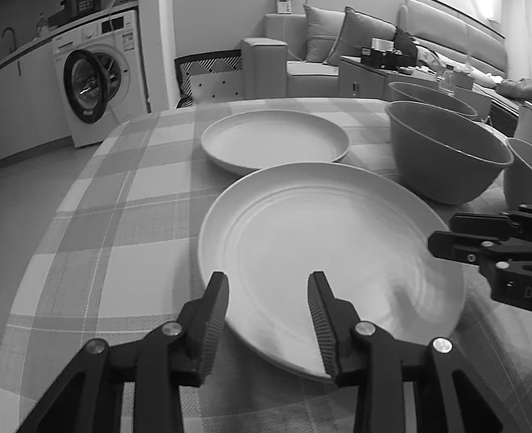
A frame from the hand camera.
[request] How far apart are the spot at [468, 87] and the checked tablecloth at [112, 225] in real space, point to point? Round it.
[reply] Approximately 1.36 meters
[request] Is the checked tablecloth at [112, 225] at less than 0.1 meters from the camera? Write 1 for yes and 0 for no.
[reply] 0
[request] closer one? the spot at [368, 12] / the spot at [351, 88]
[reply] The spot at [351, 88]
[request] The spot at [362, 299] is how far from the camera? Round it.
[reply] Approximately 0.17 meters
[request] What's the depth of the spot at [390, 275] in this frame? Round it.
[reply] Approximately 0.18 meters
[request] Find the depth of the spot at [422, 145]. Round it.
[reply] Approximately 0.21 meters
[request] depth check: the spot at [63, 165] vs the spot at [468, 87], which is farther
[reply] The spot at [63, 165]
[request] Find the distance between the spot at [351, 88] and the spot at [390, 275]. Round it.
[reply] Approximately 1.11 meters
